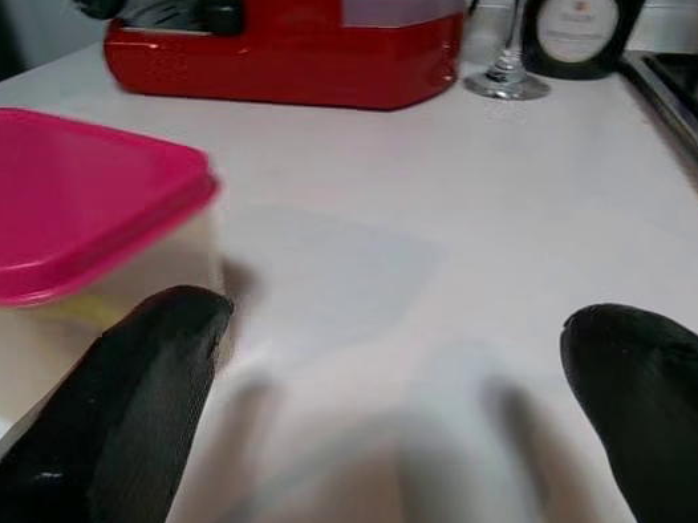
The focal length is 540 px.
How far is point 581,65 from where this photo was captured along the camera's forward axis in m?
0.425

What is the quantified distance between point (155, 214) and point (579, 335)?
0.318 ft

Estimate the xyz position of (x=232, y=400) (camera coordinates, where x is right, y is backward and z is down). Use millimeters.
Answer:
(-36, -165, 43)

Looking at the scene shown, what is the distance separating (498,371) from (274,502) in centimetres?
8.1

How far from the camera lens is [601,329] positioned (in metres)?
0.088

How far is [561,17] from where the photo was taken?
0.407m

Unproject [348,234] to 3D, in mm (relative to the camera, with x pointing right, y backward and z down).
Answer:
(0, -241, -12)

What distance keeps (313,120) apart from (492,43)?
0.212 m

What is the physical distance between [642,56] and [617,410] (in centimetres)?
46.7

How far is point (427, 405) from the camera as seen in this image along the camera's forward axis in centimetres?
16.3

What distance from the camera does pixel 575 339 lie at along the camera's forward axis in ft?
0.316

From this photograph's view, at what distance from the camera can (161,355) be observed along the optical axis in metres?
0.075

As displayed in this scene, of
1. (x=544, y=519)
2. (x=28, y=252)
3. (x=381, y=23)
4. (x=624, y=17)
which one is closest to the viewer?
(x=28, y=252)

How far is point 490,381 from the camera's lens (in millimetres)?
170

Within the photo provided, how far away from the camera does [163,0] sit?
0.470 meters

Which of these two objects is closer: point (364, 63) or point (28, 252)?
point (28, 252)

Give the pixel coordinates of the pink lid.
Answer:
(52,209)

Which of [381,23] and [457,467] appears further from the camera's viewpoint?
[381,23]
